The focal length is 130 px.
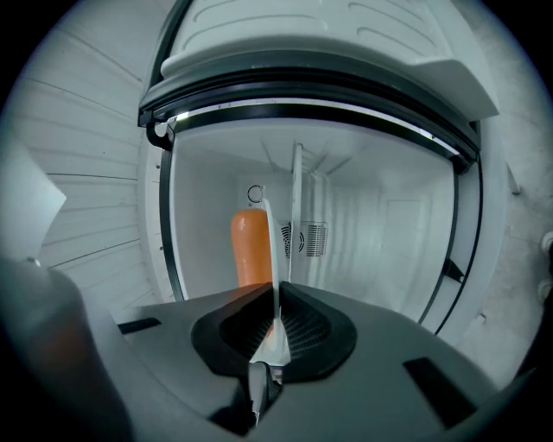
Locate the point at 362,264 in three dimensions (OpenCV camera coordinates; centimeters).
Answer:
(24.7, 13.1, 33.3)

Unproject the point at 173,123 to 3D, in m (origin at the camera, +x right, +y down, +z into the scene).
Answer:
(-0.133, -0.122, 0.115)

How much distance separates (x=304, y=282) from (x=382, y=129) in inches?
14.71

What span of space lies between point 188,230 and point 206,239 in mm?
42

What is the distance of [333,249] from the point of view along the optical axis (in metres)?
0.337

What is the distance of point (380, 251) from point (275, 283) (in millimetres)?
335

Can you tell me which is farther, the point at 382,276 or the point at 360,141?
the point at 382,276

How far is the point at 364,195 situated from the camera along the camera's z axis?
1.023 ft

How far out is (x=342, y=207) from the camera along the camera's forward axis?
1.056 ft

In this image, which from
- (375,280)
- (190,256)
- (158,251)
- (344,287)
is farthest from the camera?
(158,251)

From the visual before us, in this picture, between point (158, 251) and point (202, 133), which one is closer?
point (202, 133)

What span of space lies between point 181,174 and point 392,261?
0.437m

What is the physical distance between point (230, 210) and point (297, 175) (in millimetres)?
187

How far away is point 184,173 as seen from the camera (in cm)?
14.8

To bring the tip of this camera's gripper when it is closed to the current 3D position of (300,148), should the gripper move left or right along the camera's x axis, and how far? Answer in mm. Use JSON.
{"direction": "right", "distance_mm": 36}

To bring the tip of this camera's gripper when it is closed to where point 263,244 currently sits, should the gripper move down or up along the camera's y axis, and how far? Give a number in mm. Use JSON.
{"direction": "up", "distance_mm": 29}

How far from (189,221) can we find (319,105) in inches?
8.32

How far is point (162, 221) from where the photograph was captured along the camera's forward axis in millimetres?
140

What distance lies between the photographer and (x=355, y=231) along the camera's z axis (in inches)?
12.84

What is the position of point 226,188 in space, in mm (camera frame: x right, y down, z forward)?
(-111, -68, 266)

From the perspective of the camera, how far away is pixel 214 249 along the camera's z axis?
226 mm

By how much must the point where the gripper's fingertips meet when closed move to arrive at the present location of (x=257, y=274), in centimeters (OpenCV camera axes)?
(-1.4, 0.2, 1.6)

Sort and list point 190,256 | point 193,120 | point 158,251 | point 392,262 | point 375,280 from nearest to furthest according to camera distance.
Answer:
1. point 193,120
2. point 190,256
3. point 392,262
4. point 375,280
5. point 158,251

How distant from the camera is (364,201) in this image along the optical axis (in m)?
0.314

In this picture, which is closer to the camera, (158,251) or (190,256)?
(190,256)

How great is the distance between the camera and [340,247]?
33.5 centimetres

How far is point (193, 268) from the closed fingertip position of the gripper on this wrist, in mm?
141
